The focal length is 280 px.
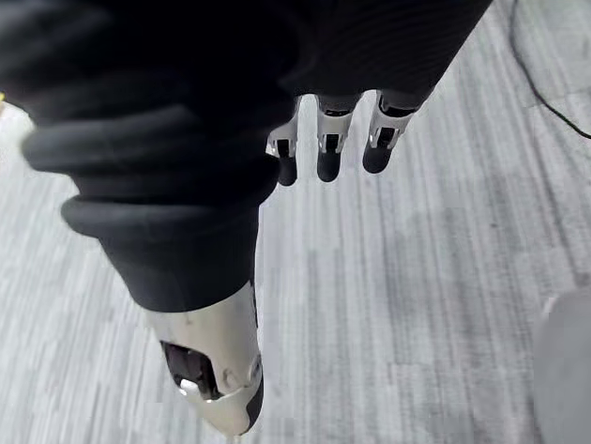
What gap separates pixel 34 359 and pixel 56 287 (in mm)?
268

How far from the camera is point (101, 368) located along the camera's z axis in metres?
0.81

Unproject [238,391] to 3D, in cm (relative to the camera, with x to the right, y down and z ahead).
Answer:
(-1.6, 4.8, 7.8)

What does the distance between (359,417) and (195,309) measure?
0.56 metres

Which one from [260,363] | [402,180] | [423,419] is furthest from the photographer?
[402,180]

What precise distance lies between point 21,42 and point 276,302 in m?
0.66

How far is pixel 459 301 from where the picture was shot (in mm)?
479

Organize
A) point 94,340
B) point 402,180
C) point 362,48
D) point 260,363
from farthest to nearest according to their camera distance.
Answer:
point 94,340 > point 402,180 > point 260,363 > point 362,48

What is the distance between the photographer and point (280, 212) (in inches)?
29.03

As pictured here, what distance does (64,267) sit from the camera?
43.32 inches

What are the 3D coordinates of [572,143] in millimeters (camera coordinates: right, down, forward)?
(442, -125, 465)

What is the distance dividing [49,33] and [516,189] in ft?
1.99

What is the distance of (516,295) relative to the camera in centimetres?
44.2

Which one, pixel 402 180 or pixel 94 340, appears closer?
pixel 402 180

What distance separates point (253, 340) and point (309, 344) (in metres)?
0.55

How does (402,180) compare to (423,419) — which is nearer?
(423,419)

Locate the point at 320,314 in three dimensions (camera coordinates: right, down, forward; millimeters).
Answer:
(52, 196, 592)

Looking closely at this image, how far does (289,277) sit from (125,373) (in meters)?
0.56

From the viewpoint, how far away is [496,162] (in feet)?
1.69

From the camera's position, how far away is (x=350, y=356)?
1.753 feet

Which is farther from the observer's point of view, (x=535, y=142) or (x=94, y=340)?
(x=94, y=340)

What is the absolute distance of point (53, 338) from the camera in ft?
3.21

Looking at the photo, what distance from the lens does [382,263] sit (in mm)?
564
